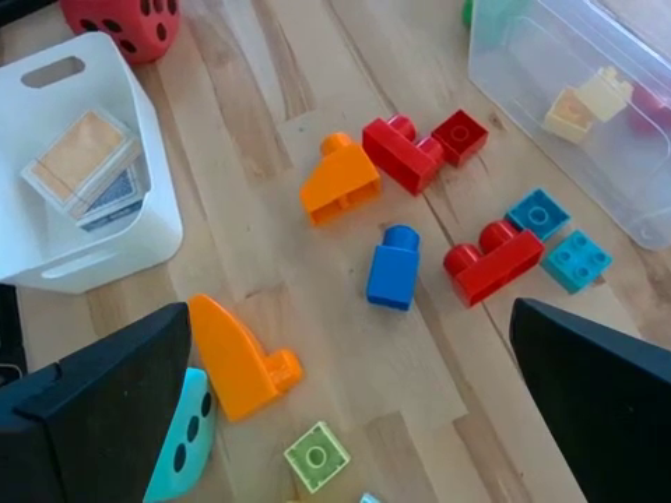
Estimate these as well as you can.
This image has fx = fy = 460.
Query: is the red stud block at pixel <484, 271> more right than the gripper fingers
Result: yes
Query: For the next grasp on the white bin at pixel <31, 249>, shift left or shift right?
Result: left
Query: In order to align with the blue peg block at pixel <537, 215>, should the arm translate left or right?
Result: right
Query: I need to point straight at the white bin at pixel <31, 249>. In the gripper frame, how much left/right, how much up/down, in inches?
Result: left 10.1, then down 3.1
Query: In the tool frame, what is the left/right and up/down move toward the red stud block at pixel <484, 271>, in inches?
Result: right 4.1, then down 2.7
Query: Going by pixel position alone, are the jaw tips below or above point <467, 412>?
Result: above
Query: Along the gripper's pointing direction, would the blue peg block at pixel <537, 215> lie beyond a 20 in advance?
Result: no
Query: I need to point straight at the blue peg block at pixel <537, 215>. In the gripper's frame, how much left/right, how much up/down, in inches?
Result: right 5.9, then down 1.5
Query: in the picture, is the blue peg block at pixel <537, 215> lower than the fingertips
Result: no
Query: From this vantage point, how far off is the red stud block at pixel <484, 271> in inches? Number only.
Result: 12.4
